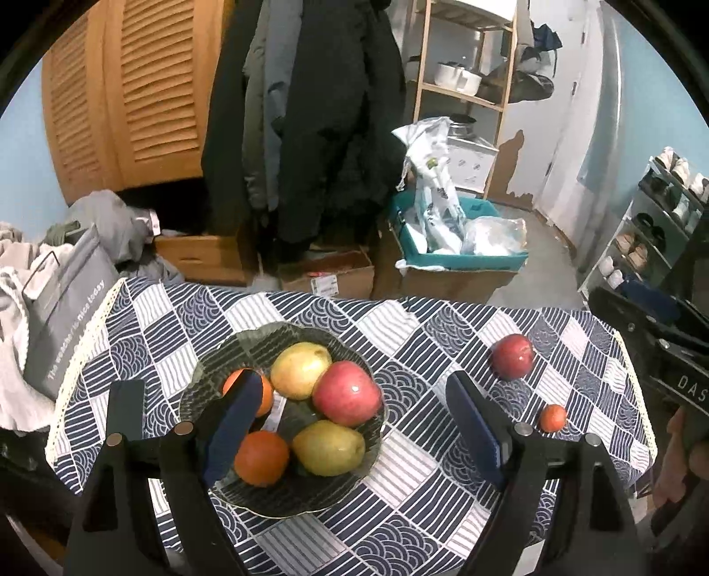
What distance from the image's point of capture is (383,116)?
1.656 feet

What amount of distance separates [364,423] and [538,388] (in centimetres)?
31.5

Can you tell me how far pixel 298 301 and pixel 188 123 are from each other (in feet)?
1.811

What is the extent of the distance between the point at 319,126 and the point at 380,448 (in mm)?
529

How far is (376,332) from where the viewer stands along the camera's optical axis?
391mm

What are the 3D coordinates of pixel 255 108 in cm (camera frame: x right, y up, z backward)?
(-19.8, 38.4, -42.6)

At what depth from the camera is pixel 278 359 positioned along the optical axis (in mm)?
318

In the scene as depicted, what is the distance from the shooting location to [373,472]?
0.887 ft

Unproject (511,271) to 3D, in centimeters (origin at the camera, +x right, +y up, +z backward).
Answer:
(43.1, 7.3, -64.9)

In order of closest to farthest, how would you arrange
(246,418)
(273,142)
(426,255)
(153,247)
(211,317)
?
(246,418)
(211,317)
(273,142)
(426,255)
(153,247)

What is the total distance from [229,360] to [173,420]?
0.125 meters

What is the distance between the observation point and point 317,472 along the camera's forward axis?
0.240m

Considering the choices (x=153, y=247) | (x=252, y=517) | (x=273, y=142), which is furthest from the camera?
(x=153, y=247)

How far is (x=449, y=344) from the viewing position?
0.394m

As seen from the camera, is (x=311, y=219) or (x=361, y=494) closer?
(x=361, y=494)

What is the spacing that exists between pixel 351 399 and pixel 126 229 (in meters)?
0.734

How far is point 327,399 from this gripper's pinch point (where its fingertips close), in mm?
144

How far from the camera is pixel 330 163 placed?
54.4 centimetres

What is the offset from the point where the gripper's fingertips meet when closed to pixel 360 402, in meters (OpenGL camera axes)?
(0.008, -0.066, -0.121)

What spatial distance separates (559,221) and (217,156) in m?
2.048

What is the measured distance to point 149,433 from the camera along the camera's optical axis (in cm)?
25.8

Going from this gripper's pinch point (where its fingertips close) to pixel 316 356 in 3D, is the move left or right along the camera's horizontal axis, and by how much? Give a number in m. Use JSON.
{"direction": "left", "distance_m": 0.042}

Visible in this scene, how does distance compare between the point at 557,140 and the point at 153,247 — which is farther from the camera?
the point at 557,140

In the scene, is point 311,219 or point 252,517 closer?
point 252,517

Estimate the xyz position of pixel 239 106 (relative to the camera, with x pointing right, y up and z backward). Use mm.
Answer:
(-235, 401, -426)

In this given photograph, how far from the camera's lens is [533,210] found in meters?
1.670

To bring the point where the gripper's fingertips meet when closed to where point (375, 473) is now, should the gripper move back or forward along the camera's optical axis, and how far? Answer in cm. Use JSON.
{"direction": "forward", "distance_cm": 13.8}
